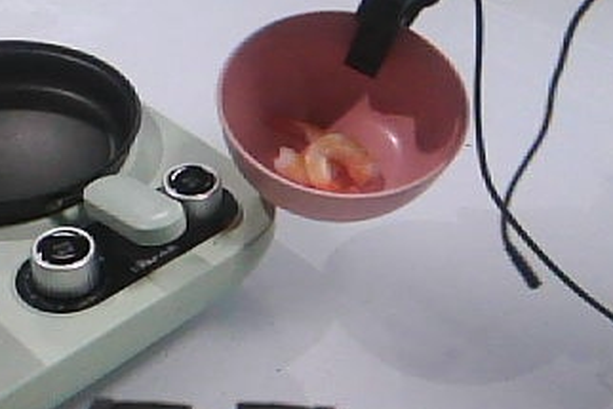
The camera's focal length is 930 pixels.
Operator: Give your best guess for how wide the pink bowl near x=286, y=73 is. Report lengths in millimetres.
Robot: 129 mm
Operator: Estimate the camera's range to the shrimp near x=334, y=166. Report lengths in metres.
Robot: 0.527 m
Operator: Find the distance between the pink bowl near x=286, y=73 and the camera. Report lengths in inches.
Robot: 21.1 in
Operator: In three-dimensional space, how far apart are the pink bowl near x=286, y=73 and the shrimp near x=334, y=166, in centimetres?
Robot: 6.1 cm
